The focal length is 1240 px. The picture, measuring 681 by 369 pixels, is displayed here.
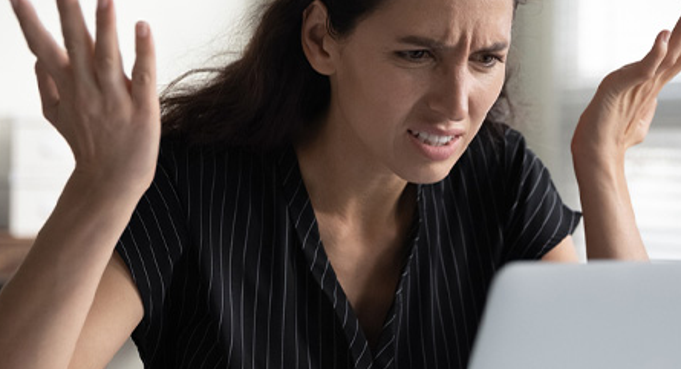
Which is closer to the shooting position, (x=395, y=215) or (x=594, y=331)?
(x=594, y=331)

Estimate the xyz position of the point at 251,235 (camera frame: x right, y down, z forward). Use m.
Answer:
(-0.09, 0.05, 1.32)

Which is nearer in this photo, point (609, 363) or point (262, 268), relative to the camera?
point (609, 363)

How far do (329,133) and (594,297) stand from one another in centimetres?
76

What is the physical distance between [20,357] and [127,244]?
0.20m

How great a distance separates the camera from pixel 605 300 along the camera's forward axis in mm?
673

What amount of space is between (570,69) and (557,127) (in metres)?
0.18

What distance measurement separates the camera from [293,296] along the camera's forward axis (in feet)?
4.30

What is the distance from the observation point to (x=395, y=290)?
4.49 feet

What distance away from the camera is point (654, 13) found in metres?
3.30

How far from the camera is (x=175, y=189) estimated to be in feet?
4.25

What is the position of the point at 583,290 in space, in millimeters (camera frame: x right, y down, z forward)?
(132, 57, 665)

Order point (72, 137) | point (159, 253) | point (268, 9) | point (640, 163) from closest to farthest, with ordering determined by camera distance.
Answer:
point (72, 137) → point (159, 253) → point (268, 9) → point (640, 163)

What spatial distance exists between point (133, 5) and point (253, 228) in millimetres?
2799

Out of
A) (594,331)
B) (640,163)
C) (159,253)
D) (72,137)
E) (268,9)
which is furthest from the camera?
(640,163)

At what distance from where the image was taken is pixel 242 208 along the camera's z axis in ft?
4.37

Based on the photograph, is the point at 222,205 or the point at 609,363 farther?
the point at 222,205

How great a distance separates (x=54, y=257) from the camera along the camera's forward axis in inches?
40.2

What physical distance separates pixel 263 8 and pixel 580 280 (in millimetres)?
891

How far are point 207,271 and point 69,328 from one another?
243 mm

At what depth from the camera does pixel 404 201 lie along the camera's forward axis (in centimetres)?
145

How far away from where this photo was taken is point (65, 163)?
11.9 feet

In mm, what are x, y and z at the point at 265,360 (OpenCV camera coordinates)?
(-77, 181, 1282)
